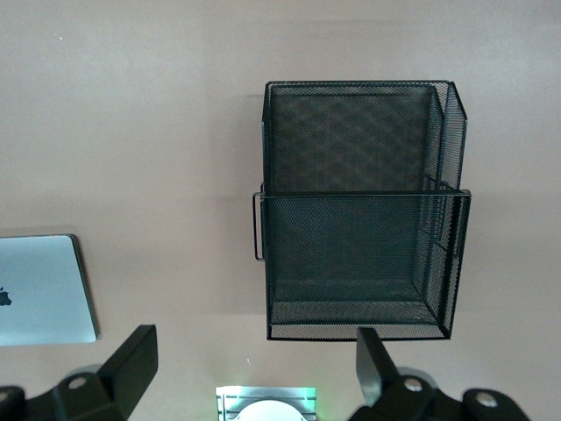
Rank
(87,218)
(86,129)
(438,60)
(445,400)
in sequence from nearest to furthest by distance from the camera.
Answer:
(445,400) → (438,60) → (86,129) → (87,218)

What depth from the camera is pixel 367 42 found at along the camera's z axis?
0.49 meters

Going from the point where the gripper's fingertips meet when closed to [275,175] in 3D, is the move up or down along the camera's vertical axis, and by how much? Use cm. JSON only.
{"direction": "up", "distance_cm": 11.7}

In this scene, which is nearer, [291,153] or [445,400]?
[445,400]

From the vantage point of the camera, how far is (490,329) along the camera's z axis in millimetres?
615

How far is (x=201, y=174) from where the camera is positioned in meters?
0.55

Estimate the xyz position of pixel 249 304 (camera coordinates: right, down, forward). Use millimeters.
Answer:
(-60, 168, 613)

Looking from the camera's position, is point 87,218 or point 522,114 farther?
point 87,218

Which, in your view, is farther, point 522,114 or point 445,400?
point 522,114

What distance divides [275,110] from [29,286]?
0.53m

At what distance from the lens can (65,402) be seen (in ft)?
0.32

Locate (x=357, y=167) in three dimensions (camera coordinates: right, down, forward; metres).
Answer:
(0.118, -0.071, 0.537)

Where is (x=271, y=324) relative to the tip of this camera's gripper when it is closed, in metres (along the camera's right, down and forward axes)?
(-0.005, 0.096, 0.304)

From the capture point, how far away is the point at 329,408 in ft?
2.21

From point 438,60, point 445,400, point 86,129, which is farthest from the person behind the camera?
point 86,129

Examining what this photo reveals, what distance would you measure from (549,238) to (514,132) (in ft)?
0.64

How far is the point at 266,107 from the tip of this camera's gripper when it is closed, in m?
0.34

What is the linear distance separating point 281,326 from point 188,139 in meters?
0.32

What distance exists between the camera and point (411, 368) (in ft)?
2.11

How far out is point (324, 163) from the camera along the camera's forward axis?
53.6cm

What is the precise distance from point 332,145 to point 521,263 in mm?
388

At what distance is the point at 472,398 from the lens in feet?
0.32

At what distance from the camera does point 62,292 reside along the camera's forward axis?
60.1 centimetres

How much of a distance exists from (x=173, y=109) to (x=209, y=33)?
0.12 metres

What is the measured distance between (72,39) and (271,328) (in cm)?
51.0

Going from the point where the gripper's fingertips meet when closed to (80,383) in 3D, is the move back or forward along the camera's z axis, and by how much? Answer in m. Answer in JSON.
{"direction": "back", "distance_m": 0.059}

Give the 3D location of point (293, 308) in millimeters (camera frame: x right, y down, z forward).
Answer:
(16, 146, 512)
